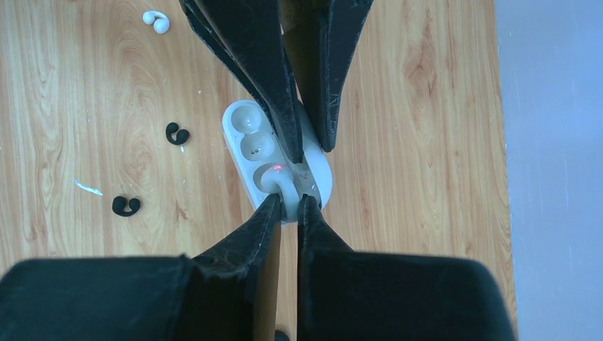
When the white earbud near (272, 182) and the small white scrap near (88, 189) are compared by distance to the camera, the closer is the white earbud.
The estimated depth of the open white charging case near (244, 142) from the camera is 151 mm.
Of the point at (62, 238) and the point at (515, 94), the more remote from the camera is the point at (515, 94).
From the small white scrap near (88, 189) to the point at (62, 238) it is 57 mm.
Seen from the camera, of the point at (468, 231) and the point at (47, 230) the further one is the point at (468, 231).
The range from the camera to the point at (532, 324) is 475 mm.
The point at (503, 133) has a depth from the camera of 493 mm.
